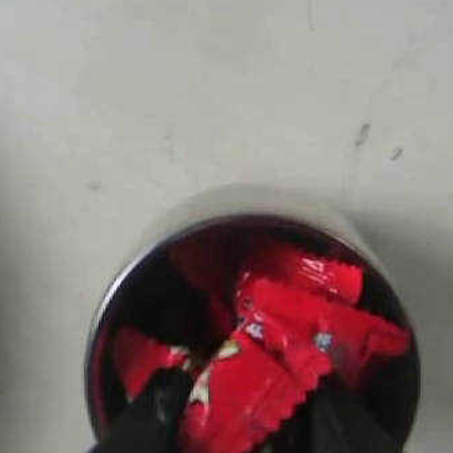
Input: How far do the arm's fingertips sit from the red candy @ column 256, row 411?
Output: 1.8 cm in a straight line.
